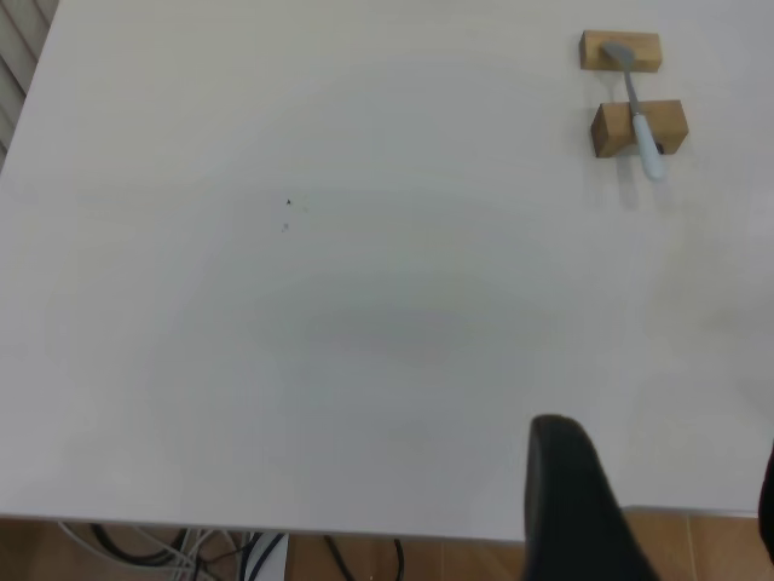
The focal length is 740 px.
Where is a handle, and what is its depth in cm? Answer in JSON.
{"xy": [654, 168], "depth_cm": 52.1}
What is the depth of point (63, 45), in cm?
62.4
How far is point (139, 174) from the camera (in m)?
0.568
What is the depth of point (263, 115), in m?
0.594
